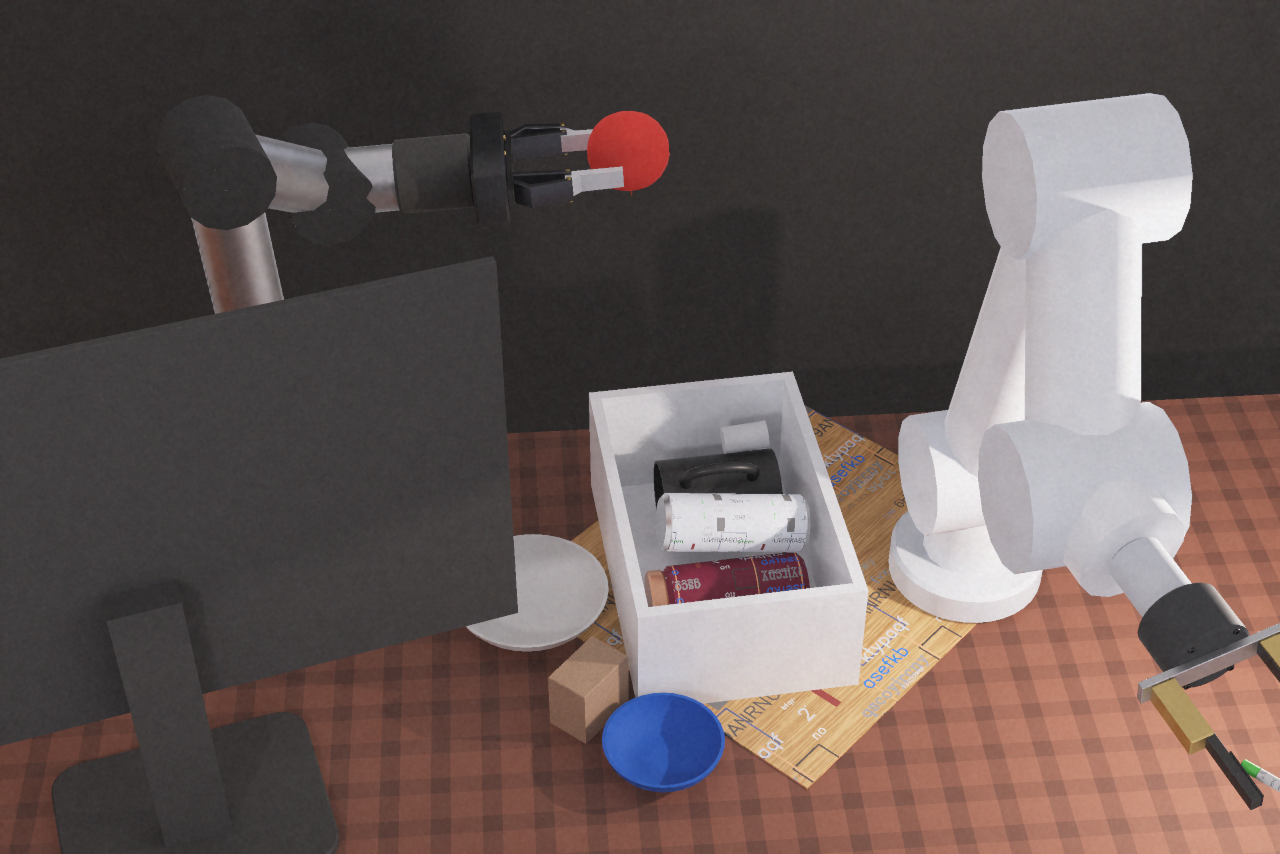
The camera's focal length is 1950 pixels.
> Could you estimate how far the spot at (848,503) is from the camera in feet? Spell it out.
six feet
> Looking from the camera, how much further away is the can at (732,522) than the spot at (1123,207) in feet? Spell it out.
one foot
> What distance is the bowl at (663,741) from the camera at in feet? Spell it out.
six feet
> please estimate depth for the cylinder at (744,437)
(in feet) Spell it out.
six feet
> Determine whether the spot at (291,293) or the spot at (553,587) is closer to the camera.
the spot at (553,587)
